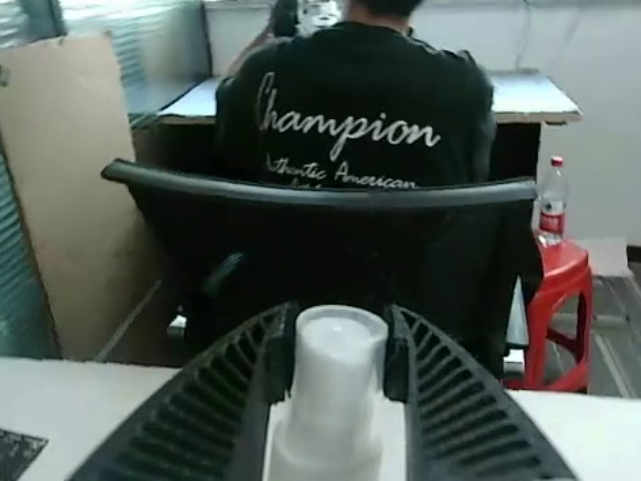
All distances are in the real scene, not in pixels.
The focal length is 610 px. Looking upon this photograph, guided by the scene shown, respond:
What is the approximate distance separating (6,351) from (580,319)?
1282 mm

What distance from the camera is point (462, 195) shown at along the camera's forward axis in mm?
590

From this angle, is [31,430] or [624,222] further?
[624,222]

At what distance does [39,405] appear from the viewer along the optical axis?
600mm

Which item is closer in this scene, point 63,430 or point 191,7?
point 63,430

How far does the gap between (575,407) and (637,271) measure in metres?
1.839

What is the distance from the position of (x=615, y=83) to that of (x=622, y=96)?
0.172 ft

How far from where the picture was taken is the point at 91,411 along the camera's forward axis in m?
0.589

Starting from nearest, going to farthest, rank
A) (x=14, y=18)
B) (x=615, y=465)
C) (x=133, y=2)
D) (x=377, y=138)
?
(x=615, y=465)
(x=377, y=138)
(x=14, y=18)
(x=133, y=2)

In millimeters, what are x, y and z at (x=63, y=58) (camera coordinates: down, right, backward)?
(-366, -518, -1250)

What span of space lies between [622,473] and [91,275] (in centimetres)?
114.7

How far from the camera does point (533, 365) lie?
1.328m

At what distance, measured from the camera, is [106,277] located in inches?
55.57

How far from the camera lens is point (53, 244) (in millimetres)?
1236

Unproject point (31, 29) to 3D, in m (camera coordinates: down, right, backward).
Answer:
(-0.418, -0.569, -1.225)

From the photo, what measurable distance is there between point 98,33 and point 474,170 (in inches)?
37.74

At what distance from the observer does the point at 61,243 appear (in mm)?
1259

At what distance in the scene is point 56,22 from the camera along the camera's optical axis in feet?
4.267

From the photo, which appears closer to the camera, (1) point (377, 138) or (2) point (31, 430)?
(2) point (31, 430)

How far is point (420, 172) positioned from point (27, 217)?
2.469 ft

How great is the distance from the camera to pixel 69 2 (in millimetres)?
1356

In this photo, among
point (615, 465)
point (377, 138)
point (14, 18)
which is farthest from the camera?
point (14, 18)

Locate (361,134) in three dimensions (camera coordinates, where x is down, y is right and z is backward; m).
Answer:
(-0.145, 0.056, -0.840)
